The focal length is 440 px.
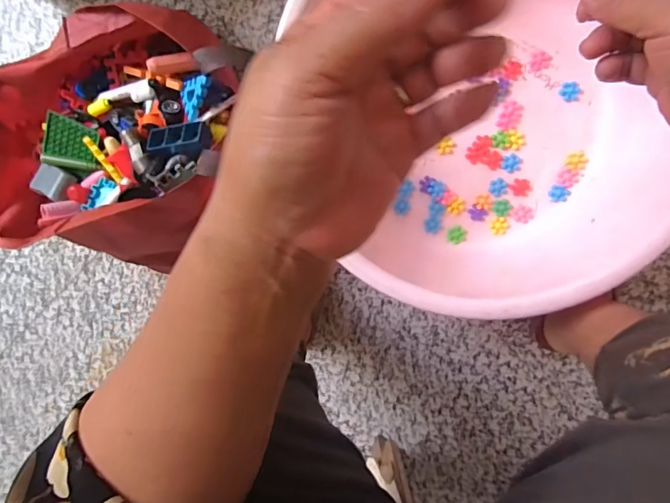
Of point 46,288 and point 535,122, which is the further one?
point 46,288

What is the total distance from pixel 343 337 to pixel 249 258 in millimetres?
573

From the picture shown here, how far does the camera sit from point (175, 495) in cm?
20.0

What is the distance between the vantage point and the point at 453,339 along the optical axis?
692 millimetres

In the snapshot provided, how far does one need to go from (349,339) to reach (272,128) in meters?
0.606

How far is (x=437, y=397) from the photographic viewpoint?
70.8cm

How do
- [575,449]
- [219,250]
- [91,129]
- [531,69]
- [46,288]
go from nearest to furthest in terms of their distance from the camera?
1. [219,250]
2. [575,449]
3. [91,129]
4. [531,69]
5. [46,288]

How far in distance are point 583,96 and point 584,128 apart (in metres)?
0.043

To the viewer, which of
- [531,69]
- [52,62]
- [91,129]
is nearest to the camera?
[52,62]

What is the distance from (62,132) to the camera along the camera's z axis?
1.762 feet

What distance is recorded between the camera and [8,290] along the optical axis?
0.821 metres

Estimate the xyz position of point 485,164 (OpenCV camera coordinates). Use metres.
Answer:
(0.219, -0.126, 0.644)

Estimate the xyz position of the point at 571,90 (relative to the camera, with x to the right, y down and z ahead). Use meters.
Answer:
(0.332, -0.226, 0.619)

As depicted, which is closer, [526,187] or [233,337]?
[233,337]

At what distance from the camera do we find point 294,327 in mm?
192

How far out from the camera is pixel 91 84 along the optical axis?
20.01 inches

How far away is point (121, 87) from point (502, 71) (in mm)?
504

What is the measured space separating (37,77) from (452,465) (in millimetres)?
787

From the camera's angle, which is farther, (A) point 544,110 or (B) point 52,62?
(A) point 544,110

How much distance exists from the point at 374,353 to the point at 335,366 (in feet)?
0.227

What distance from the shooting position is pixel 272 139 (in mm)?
142

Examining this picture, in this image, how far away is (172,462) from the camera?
0.650 feet

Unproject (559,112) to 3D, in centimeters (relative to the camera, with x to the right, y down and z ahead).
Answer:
(32.2, -19.9, 63.2)
